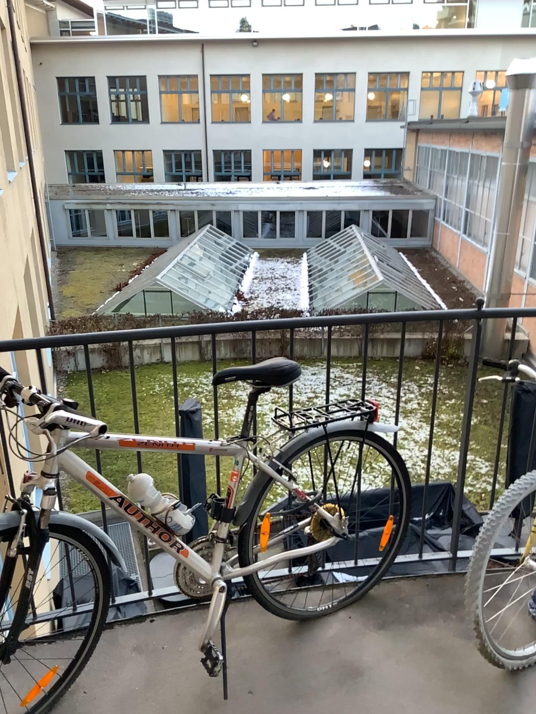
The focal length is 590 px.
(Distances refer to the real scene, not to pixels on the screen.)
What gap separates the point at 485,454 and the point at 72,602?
150 centimetres

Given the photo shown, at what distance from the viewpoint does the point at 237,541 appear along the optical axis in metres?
1.87

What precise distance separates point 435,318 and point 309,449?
0.60 meters

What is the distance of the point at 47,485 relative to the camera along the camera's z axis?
1513 millimetres

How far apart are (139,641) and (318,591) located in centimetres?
63

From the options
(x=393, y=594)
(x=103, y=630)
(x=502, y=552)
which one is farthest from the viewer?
(x=393, y=594)

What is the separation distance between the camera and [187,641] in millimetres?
1932

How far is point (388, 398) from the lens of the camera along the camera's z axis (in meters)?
2.02

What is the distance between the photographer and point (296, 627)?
198cm

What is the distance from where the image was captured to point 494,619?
6.52ft

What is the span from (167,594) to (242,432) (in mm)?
717

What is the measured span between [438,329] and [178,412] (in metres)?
0.91

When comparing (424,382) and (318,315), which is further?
(424,382)

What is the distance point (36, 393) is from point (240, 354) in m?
0.63

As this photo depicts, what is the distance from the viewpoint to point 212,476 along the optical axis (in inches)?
69.7

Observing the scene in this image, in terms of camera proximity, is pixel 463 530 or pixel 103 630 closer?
pixel 103 630

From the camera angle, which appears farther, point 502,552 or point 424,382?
point 424,382

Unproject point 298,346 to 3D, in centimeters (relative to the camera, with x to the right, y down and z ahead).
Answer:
(10, -1, 192)

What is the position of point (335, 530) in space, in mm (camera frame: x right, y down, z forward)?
(236, 627, 2051)

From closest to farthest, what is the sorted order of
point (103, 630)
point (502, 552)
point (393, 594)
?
point (502, 552) < point (103, 630) < point (393, 594)

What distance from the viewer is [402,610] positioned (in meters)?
2.05

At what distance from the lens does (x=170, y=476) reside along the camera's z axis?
1716 millimetres

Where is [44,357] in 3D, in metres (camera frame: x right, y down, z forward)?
(-0.61, 0.02, 1.61)
